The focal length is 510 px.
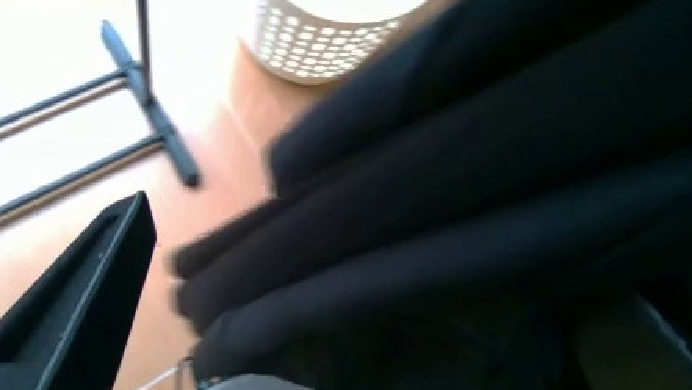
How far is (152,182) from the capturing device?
1.084 m

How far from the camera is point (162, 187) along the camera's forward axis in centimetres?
109.0

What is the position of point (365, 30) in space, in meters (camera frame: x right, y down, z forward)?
(0.035, -0.319, 1.024)

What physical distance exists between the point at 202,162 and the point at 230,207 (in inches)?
4.75

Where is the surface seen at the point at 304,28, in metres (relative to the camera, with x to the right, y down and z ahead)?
(-0.081, -0.314, 0.989)

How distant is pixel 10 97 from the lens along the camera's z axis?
3.377ft

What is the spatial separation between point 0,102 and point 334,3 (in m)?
0.809

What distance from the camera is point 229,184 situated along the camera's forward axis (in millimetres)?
1142

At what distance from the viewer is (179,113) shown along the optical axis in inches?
45.01

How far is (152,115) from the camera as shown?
1090mm

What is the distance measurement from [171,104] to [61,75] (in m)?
0.236

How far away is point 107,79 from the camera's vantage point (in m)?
1.087

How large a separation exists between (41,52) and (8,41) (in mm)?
69

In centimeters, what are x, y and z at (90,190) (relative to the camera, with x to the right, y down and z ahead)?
(-54.0, -1.0, 103.7)

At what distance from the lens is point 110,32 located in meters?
1.103

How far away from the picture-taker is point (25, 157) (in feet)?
3.315
